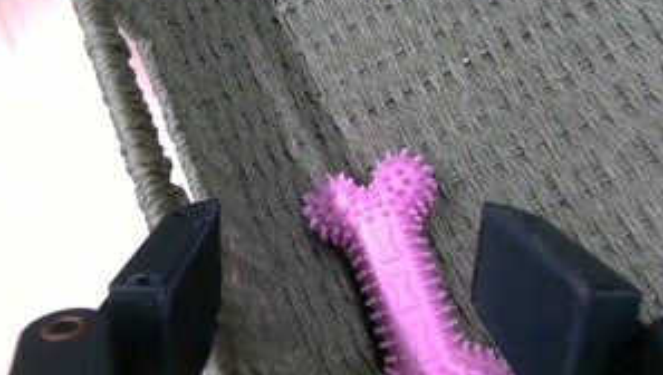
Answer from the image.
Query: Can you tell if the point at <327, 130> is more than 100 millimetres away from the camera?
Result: Yes
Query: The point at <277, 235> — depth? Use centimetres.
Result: About 23.5 centimetres
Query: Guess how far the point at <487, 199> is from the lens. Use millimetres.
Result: About 226 millimetres
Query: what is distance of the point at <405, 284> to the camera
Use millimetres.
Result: About 195 millimetres
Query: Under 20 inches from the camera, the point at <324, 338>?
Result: Yes
